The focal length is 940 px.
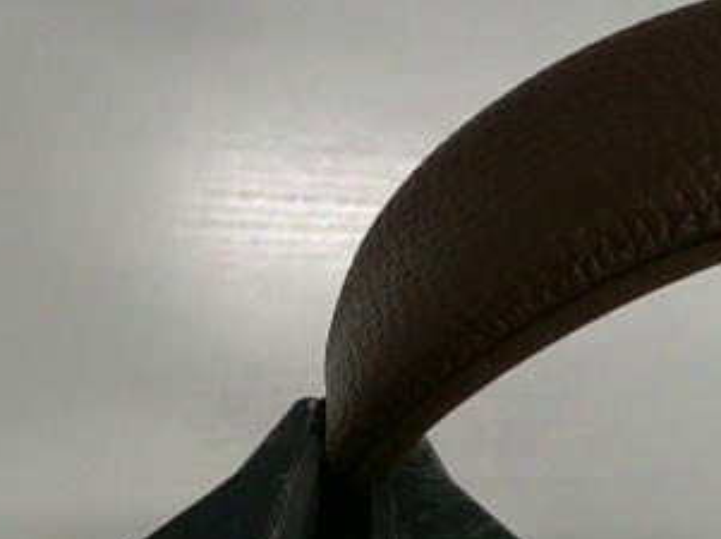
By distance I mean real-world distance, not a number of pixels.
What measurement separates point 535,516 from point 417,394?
0.740ft

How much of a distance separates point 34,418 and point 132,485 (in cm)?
3.5

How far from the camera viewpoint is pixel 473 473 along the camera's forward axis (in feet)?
1.011

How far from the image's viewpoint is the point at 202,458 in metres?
0.286

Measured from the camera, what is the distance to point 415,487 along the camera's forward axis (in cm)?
10.2

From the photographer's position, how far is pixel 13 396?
27.5 cm

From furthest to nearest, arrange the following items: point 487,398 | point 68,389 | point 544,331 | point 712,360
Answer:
1. point 712,360
2. point 487,398
3. point 68,389
4. point 544,331

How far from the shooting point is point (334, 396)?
117mm

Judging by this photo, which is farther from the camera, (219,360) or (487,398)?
(487,398)

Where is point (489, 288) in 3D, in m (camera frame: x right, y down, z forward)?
(0.013, 0.002, 0.097)

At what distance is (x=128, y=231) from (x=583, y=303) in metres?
0.222

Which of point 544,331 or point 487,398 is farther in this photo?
point 487,398

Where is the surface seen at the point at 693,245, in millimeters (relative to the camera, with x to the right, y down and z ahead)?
(31, -2, 88)

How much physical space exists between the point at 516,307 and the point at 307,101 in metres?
0.233

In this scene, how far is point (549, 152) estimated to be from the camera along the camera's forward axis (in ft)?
0.325

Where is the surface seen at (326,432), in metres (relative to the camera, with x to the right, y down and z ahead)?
(-0.004, 0.020, 0.116)

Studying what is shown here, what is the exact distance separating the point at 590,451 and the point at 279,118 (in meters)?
0.156

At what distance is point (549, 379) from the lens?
0.322 metres

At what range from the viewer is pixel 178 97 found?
30.6 centimetres

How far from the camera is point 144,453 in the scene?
0.282 m

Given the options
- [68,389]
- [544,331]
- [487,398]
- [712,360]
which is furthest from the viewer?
[712,360]

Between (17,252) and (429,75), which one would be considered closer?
(17,252)

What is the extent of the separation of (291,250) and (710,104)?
0.223 metres
